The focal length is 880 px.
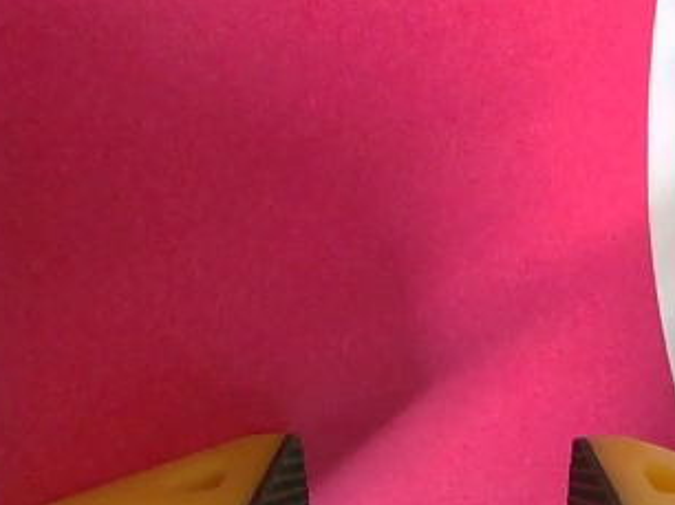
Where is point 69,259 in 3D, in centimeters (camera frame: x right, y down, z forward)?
(-2.4, 0.0, 8.3)

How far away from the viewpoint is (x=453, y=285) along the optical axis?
108 millimetres

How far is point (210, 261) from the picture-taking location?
0.090m

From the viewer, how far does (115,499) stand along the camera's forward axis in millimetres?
80

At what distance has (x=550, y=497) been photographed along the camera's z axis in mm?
123

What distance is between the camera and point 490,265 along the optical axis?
0.365ft

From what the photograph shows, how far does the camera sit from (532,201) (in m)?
0.114

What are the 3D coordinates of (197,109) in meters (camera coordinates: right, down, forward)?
(-0.014, -0.014, 0.088)

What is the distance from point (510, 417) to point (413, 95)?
1.80 inches

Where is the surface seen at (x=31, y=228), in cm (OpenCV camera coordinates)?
(-2.7, -0.2, 8.1)

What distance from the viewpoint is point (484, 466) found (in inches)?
4.56

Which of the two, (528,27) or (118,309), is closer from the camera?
(118,309)

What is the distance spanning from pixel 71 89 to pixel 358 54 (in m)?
0.032

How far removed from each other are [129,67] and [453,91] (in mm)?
40

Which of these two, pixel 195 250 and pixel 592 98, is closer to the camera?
pixel 195 250

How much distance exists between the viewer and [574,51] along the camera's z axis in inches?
4.55

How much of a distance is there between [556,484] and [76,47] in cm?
8.6

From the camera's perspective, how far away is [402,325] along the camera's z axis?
105 millimetres

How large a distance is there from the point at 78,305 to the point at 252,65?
0.095 feet

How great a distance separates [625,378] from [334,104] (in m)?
0.065
